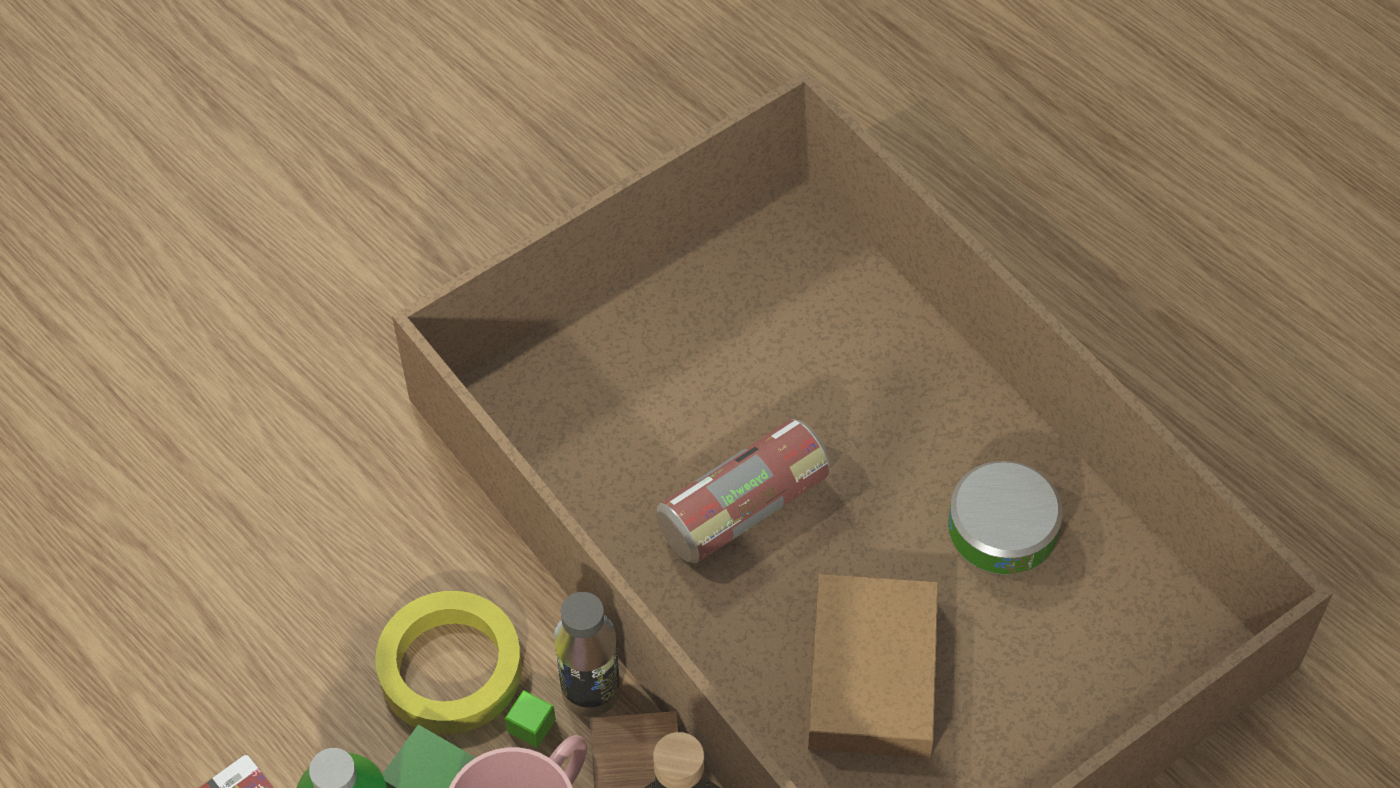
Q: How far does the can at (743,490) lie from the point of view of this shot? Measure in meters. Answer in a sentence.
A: I'd estimate 1.80 m.
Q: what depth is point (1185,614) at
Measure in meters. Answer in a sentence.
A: It's roughly 1.80 m from the lens.
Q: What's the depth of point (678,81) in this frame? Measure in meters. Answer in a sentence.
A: The camera is 2.09 m from point (678,81).
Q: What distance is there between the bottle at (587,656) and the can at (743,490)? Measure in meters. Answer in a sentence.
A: My estimate is 0.20 m.
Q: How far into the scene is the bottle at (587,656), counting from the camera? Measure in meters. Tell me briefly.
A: About 1.68 m from the camera.
